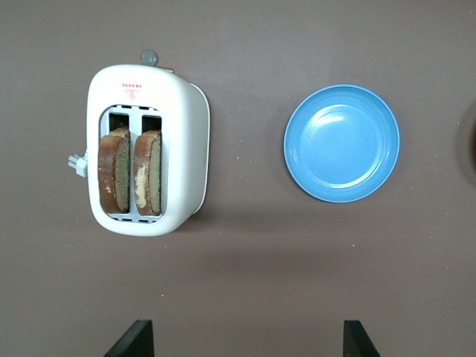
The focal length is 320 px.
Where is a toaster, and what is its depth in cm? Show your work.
Position in the image: (188, 150)
Edge pixels: (134, 234), (144, 65)
Size in the image = sqrt((144 - 134)^2 + (234 - 65)^2) = 169 px
True size: about 21.7 cm
Distance from the camera = focal length * true size / size in the image = 320 * 21.7 / 169 = 41.1 cm
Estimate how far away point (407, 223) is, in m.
0.603
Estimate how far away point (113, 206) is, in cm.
40.0
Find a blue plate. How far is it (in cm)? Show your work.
Position in the image: (341, 143)
Edge pixels: (341, 85), (341, 202)
Size in the image = 202 - 85 = 117 px
True size: about 19.7 cm
Distance from the camera = focal length * true size / size in the image = 320 * 19.7 / 117 = 53.9 cm
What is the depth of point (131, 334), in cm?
13.4
